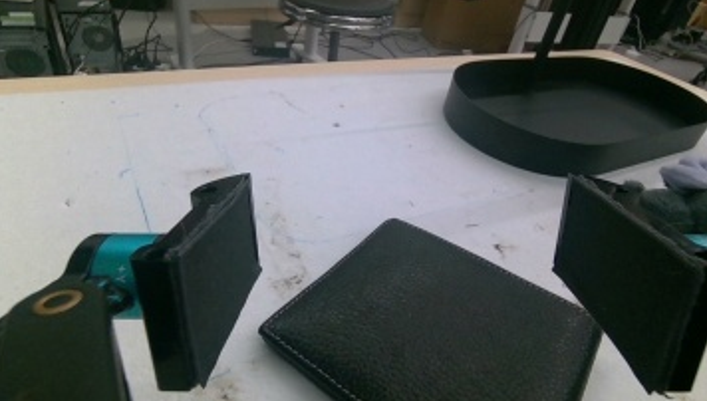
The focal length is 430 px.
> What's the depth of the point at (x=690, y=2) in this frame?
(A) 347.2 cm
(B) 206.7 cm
(A) 347.2 cm
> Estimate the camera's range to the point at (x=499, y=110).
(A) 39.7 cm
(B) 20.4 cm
(A) 39.7 cm
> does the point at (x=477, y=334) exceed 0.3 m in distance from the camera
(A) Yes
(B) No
(B) No
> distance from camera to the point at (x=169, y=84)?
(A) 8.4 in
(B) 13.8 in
(B) 13.8 in
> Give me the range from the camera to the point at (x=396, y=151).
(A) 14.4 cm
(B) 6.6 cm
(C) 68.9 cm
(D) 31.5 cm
(D) 31.5 cm
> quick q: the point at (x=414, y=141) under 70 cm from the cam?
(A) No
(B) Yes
(B) Yes
